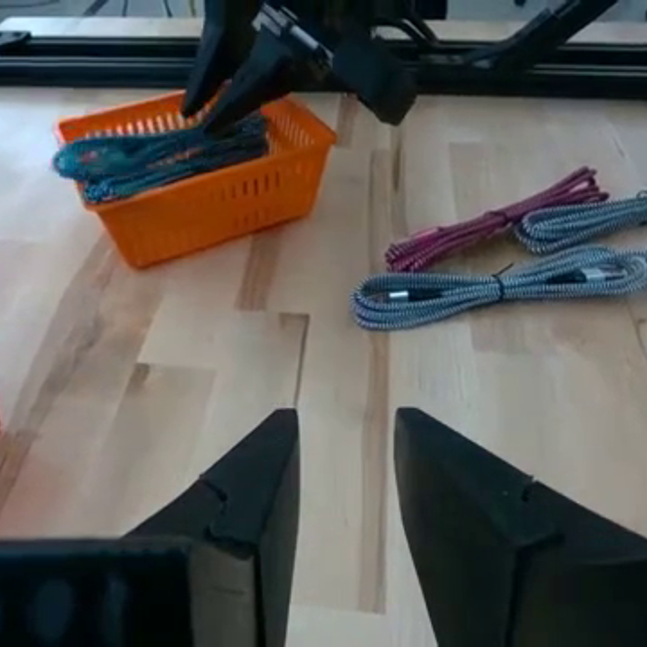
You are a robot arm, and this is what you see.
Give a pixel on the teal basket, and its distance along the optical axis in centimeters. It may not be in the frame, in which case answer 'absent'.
absent
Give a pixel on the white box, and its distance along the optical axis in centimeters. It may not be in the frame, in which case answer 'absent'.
absent
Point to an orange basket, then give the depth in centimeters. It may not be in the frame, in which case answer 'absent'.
[202, 187], 32.7 centimeters
